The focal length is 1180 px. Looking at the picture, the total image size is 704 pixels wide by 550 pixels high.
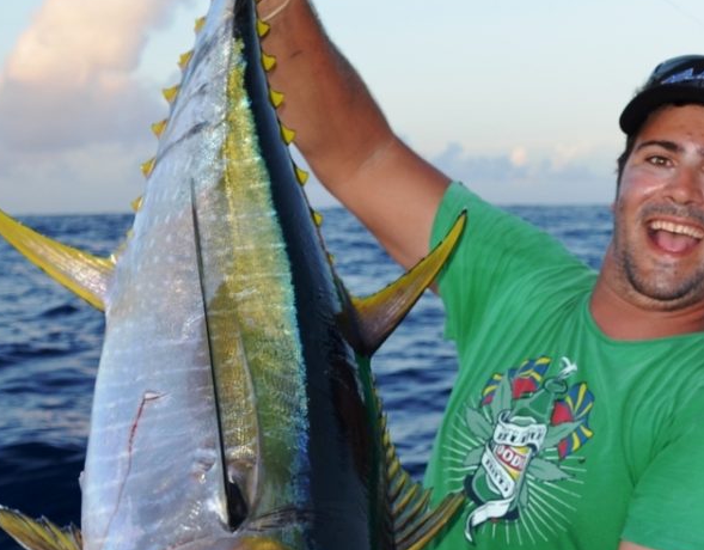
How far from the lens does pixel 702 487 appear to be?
2.06 metres

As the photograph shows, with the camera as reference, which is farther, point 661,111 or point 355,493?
point 661,111

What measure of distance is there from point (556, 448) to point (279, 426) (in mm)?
969

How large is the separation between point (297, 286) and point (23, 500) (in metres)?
5.66

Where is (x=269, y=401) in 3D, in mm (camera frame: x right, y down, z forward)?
(-110, 168, 1569)

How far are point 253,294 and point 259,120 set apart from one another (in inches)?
13.1

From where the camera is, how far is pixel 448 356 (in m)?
11.5

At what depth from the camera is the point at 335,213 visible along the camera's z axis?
173 ft

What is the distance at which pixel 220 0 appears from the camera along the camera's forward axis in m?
2.03

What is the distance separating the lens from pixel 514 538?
92.6 inches

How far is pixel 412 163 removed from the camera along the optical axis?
116 inches

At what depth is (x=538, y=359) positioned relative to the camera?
8.28 ft

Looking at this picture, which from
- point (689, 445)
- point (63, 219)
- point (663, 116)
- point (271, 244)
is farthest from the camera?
point (63, 219)

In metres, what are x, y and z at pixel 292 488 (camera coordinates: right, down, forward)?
(-0.08, 0.27, 1.48)

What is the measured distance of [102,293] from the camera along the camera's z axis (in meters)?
1.68

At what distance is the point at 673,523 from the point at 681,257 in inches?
24.9

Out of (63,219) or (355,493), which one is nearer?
(355,493)

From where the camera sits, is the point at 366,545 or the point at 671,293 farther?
the point at 671,293

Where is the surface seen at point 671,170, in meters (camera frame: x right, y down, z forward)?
(0.68, -0.22, 2.51)

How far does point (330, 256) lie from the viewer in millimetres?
1908

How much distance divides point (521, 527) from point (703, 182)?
0.82m

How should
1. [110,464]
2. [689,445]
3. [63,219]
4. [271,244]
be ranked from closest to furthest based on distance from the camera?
[110,464] < [271,244] < [689,445] < [63,219]

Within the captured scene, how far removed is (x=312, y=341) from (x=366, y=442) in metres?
0.16
